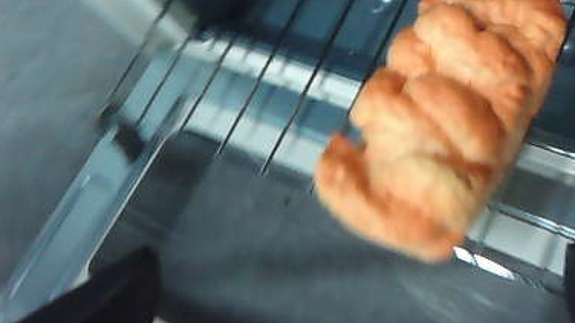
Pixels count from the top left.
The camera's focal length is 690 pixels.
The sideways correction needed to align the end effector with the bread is 2.4 centimeters to the right.
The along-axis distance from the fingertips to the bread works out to 9.2 centimeters.
